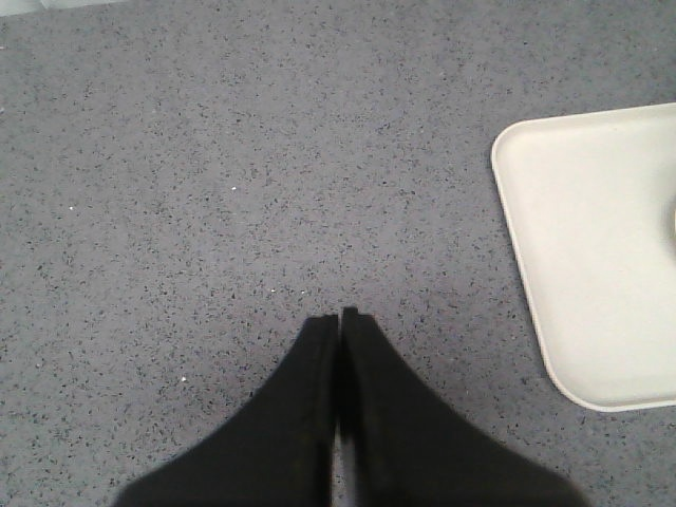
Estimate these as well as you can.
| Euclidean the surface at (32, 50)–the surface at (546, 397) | 53.8 centimetres. |
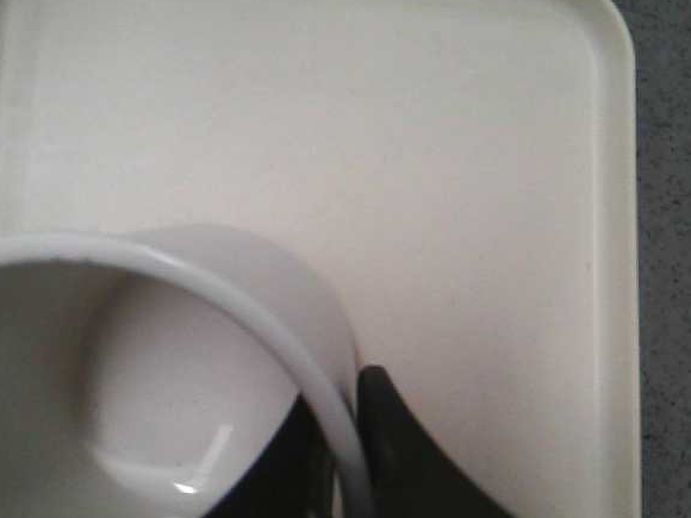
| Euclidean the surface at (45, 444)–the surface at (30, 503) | 1.5 centimetres. |
